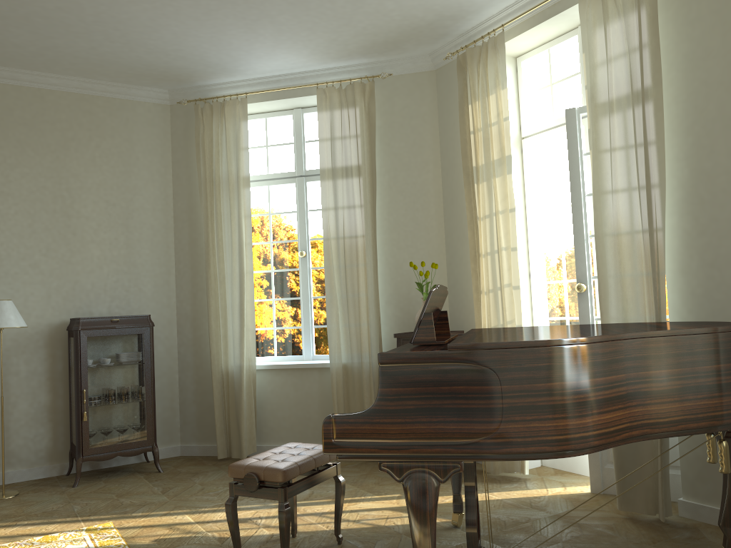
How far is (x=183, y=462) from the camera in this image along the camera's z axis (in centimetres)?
587

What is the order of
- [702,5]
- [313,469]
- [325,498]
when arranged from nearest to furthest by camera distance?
[313,469], [702,5], [325,498]

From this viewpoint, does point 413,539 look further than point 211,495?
No

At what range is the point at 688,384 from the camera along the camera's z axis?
107 inches

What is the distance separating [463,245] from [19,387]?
405 centimetres

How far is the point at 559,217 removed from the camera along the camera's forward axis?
4986 millimetres

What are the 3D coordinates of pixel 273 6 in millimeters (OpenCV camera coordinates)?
(-678, -1976, 4680)

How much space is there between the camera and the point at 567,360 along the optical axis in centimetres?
244

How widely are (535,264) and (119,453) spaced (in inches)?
151

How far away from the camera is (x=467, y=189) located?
16.9 feet

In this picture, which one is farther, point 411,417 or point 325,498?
point 325,498

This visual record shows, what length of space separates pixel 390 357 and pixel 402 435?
12.1 inches

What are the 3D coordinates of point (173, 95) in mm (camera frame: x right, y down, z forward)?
(-1912, -1776, 6314)

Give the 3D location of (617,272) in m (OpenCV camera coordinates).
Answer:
(1.56, -0.01, 3.92)

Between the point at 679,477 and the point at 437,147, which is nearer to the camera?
the point at 679,477

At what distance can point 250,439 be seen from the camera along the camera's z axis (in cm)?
582

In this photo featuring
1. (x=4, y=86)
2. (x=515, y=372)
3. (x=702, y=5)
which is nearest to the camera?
(x=515, y=372)

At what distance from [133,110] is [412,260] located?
10.2 ft

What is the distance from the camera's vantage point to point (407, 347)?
284cm

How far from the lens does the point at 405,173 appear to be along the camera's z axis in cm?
581

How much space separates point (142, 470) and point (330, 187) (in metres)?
3.06

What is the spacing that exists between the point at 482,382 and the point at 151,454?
4.56 metres

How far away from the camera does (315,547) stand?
3.59 m
